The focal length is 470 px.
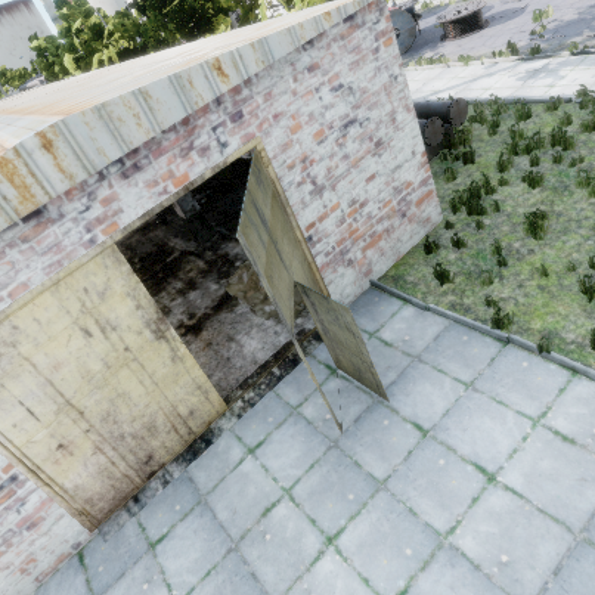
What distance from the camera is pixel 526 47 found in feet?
54.4

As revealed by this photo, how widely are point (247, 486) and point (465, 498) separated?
314 centimetres

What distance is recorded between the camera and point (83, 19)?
3244 cm

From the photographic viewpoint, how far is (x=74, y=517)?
7625mm

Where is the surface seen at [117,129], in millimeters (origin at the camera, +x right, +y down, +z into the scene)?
(-2378, -2224, 5803)

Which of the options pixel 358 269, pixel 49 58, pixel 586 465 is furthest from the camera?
pixel 49 58

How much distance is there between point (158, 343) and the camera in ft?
24.6

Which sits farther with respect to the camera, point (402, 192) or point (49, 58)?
point (49, 58)

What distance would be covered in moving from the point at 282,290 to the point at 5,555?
573cm

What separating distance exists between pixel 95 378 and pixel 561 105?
1319 cm

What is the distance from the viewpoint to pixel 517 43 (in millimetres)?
16648

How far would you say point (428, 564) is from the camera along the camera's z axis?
611 cm

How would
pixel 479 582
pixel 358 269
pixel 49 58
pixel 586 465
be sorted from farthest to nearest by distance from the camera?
pixel 49 58 > pixel 358 269 > pixel 586 465 > pixel 479 582

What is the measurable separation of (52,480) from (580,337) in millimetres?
8197

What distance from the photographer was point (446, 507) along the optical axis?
21.3ft

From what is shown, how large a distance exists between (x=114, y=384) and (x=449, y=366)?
5.29m

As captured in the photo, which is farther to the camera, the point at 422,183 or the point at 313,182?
the point at 422,183

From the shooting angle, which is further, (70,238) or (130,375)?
(130,375)

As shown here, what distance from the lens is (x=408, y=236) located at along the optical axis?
34.1 ft

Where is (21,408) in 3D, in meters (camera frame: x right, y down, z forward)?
(-3.89, 1.53, 6.52)

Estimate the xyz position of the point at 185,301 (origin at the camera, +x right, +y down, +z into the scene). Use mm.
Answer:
(-2944, 62, 12098)

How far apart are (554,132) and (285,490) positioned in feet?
34.7

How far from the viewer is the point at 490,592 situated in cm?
573
